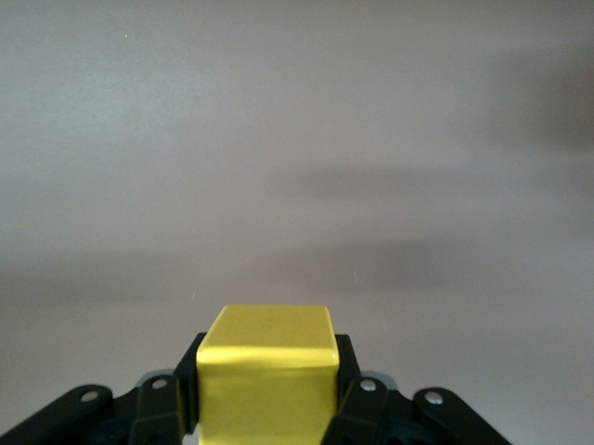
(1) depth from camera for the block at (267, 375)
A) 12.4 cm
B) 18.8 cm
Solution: A)
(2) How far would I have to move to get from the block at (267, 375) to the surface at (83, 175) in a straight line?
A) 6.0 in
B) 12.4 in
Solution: B)
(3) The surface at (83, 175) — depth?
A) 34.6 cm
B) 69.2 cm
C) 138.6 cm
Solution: A)
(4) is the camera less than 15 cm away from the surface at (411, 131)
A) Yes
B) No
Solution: B)
